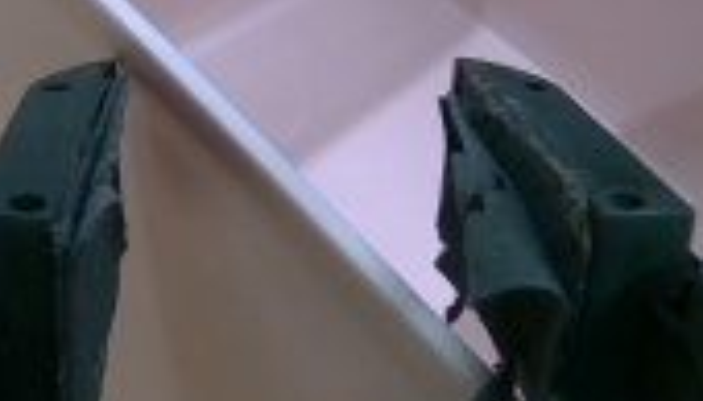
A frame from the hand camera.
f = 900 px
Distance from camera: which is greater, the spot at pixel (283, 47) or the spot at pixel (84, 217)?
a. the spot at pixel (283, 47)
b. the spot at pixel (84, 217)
a
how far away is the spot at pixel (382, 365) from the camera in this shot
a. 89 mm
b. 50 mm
a
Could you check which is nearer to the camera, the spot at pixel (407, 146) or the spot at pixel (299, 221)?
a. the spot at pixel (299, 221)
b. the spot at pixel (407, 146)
a
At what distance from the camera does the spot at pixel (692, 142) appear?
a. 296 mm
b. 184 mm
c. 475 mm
a
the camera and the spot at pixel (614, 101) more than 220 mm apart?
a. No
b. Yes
b
